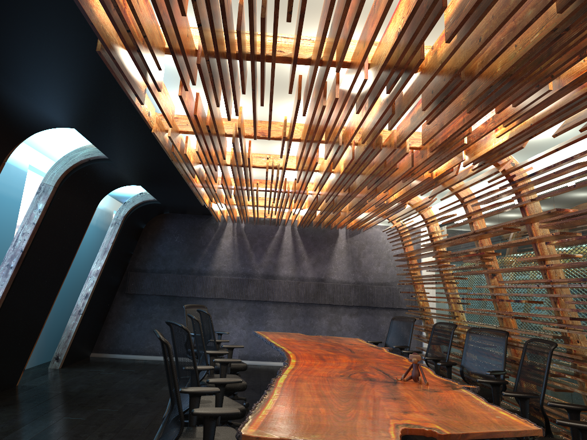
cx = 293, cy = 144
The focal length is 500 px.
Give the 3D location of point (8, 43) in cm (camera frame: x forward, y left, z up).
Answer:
(343, 195, 69)

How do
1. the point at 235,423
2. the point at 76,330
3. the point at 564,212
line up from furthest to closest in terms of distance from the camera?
1. the point at 76,330
2. the point at 235,423
3. the point at 564,212

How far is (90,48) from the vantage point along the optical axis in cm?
344

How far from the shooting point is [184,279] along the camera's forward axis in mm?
10918

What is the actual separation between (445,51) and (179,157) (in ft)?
12.1

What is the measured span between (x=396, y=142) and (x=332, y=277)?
698 centimetres

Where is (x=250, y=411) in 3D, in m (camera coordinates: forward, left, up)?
(3.03, 0.26, -1.61)

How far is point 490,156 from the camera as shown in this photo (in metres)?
5.07

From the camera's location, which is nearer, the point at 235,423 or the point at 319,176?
the point at 235,423

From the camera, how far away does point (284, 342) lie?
7.23m

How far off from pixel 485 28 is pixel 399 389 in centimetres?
290

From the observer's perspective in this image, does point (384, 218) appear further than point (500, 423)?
Yes

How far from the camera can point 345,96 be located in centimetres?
367

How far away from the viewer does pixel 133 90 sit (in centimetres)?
379

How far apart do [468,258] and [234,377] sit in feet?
11.2

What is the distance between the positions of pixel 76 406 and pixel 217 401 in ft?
10.9

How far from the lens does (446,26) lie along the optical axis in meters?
2.81

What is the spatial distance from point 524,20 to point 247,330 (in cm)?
958

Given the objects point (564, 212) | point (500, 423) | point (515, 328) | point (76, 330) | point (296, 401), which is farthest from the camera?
point (76, 330)

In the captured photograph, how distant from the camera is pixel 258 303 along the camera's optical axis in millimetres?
10893

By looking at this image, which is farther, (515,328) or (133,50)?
(515,328)

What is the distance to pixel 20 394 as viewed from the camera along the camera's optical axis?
6743 millimetres

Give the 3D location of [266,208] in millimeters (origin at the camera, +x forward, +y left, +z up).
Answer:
(13156, 698, -1681)
